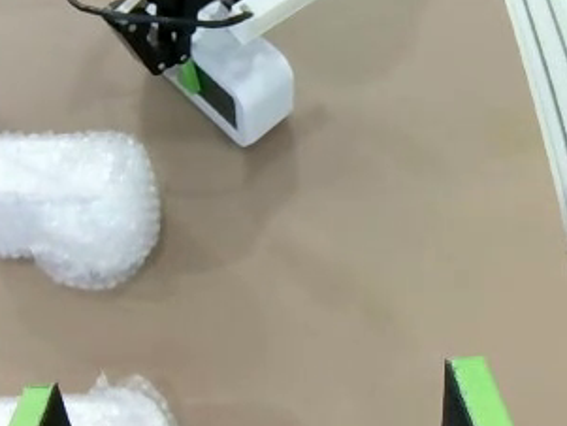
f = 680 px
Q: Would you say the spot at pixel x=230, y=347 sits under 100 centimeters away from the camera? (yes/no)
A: Yes.
